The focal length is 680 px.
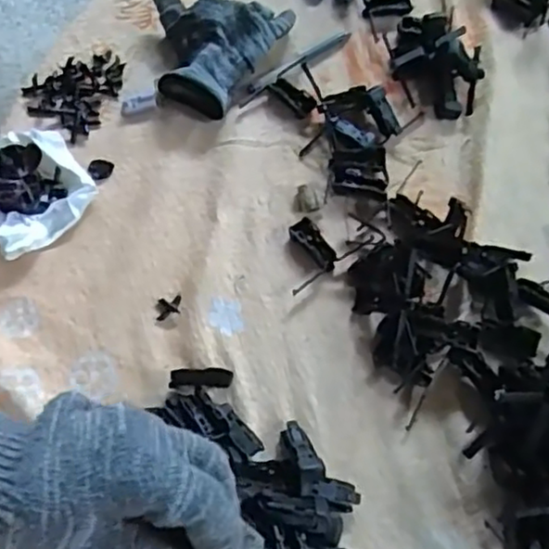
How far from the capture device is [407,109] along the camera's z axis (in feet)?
2.104

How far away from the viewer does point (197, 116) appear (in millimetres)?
609

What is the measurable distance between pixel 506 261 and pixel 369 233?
109 millimetres

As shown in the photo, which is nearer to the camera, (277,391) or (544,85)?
(277,391)

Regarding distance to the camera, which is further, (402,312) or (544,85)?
(544,85)

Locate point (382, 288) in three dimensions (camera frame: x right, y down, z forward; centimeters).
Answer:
(8.5, 1.1, 55.0)

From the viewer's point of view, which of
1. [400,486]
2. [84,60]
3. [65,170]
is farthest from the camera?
[84,60]

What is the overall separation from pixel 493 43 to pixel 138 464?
573 millimetres

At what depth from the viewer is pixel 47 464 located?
0.919ft

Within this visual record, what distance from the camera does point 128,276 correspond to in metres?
0.547

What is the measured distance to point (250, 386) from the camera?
52.2 cm

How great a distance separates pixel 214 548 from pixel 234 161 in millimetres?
371

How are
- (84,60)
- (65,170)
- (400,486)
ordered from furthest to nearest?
(84,60) > (65,170) > (400,486)

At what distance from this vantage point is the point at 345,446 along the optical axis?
51.4 centimetres

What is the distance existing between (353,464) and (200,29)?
0.403m

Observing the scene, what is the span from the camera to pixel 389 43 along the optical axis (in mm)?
666

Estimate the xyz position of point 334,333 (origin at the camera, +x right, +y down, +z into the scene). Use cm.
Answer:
(4.7, 4.6, 54.5)

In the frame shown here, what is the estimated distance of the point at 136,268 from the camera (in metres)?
0.550

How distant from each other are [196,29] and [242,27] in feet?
0.147

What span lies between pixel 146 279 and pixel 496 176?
0.330 meters

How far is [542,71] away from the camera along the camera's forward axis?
26.79 inches

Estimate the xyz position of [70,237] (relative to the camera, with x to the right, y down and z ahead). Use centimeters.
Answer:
(-16.9, -3.0, 55.0)

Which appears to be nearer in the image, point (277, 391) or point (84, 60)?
point (277, 391)
